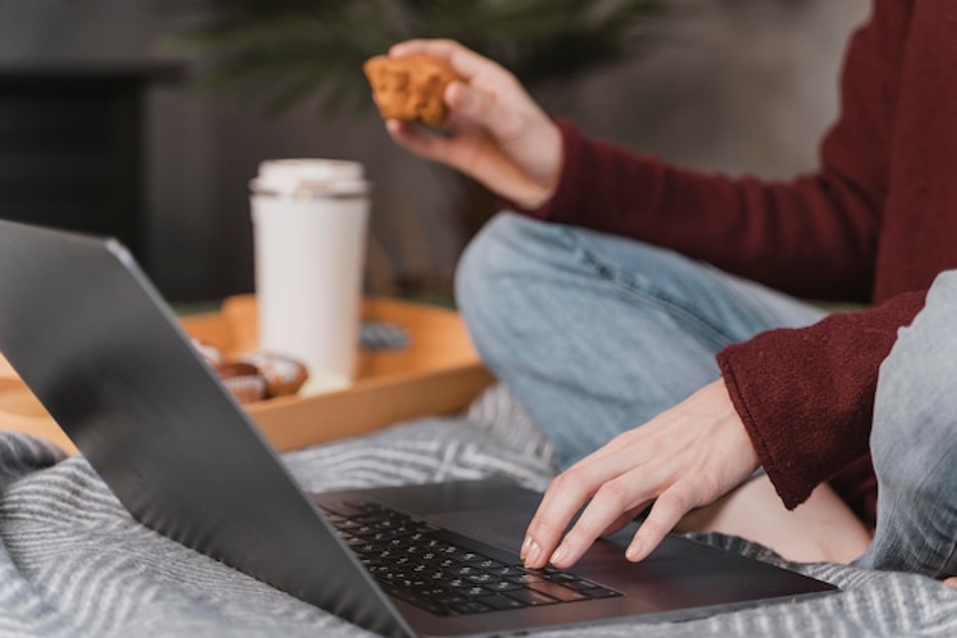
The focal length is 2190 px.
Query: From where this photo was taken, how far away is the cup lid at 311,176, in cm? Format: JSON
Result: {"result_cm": 182.9}
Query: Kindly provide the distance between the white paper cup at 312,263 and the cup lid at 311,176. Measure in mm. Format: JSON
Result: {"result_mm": 73}
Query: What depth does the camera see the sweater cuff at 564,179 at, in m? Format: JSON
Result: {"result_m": 1.545}
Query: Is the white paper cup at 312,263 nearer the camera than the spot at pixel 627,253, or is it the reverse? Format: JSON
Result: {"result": "spot at pixel 627,253"}
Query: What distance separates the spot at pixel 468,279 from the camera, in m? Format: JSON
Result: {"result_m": 1.543}
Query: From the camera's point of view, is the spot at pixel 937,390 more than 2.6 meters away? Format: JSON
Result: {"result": false}
